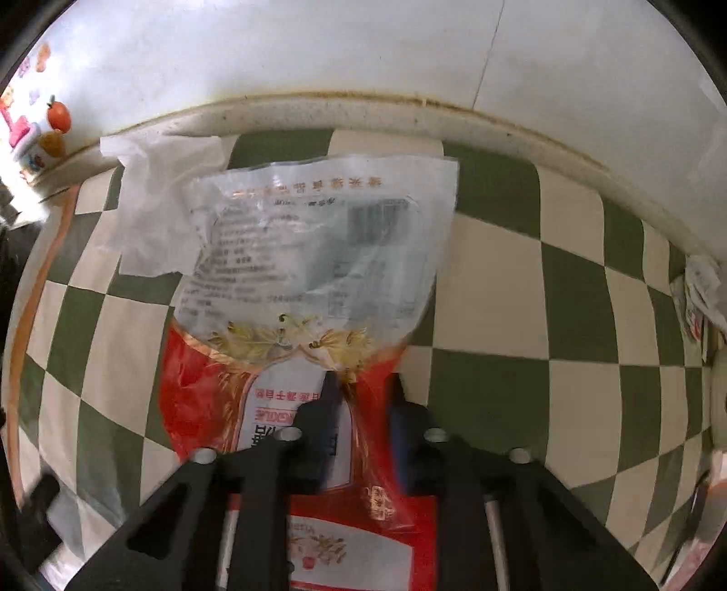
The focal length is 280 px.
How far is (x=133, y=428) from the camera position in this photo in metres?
0.12

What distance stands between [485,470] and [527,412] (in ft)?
0.30

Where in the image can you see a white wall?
(318,46)

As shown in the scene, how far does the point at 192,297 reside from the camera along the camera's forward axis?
0.432 ft

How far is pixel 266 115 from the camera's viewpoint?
0.15 meters

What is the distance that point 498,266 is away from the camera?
157mm

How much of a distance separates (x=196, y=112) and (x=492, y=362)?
0.815ft

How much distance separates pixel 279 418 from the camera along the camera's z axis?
10.6cm

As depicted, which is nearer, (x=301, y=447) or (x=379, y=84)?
(x=301, y=447)

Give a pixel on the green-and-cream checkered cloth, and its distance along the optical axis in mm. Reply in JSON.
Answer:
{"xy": [500, 296], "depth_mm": 152}

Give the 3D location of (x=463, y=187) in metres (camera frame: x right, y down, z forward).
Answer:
(0.065, -0.078, 0.162)

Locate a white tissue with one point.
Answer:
(159,205)

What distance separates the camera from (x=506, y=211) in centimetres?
16.4

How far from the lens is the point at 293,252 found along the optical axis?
0.14 metres

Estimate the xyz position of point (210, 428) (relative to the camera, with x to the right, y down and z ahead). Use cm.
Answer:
(-6.9, 5.4, 10.6)

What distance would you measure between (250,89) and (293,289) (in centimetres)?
13.3

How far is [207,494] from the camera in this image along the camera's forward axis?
0.05 m

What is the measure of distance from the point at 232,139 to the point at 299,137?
5.2cm

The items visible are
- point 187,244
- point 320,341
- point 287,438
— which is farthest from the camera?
point 187,244

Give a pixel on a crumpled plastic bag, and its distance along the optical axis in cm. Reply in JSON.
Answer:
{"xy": [318, 255], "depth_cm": 13.7}

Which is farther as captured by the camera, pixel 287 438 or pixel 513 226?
pixel 513 226
